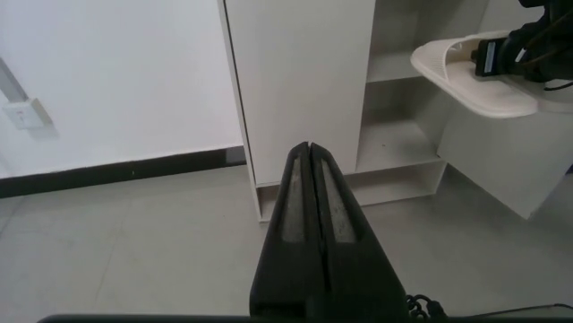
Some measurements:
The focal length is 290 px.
the cabinet at (x=304, y=81) or the spot at pixel (x=212, y=14) nearer camera: the cabinet at (x=304, y=81)
the spot at pixel (x=79, y=248) camera depth: 27 inches
farther of the spot at pixel (x=245, y=175) and the spot at pixel (x=269, y=68): the spot at pixel (x=245, y=175)
the spot at pixel (x=291, y=39) camera range: 18 inches
the spot at pixel (x=51, y=36) camera range: 25 inches
range to the spot at pixel (x=226, y=83): 29 inches
